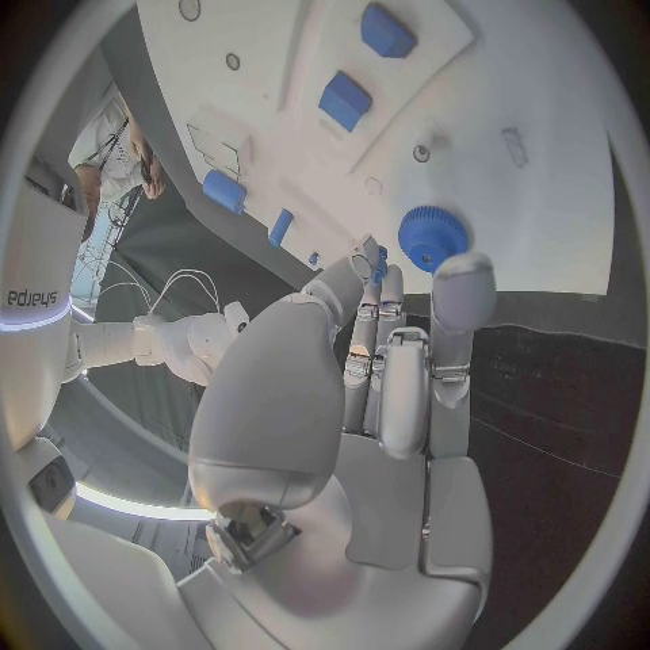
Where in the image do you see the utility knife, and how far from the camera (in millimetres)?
I can't answer that: there isn't a utility knife in the photo.

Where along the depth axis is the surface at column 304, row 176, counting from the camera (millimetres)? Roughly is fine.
156 millimetres

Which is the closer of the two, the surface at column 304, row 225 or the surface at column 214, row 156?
the surface at column 214, row 156

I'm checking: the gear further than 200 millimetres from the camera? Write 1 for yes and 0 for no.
0

